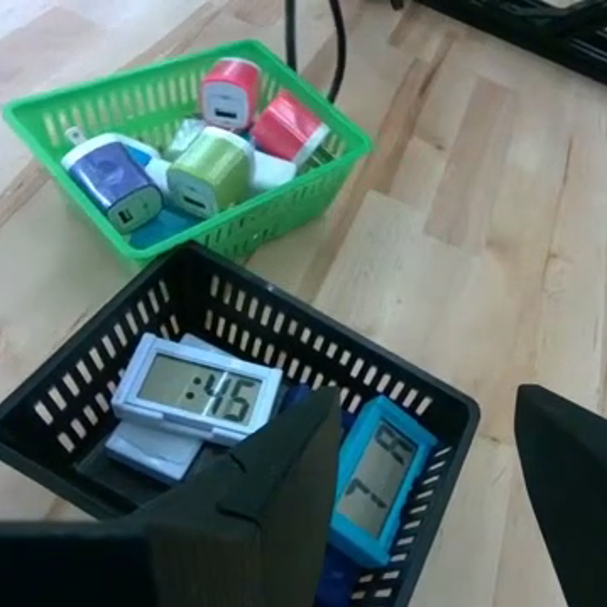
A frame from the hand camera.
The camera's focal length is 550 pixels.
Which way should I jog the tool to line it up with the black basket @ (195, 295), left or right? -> left
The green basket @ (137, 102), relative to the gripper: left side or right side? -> left
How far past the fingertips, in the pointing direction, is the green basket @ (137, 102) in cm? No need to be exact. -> 23
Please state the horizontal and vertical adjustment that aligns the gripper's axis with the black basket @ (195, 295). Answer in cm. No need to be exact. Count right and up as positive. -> [-10, -3]
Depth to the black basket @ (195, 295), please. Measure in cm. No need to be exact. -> 26
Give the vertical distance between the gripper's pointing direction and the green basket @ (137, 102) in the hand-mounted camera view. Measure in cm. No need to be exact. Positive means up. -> 6
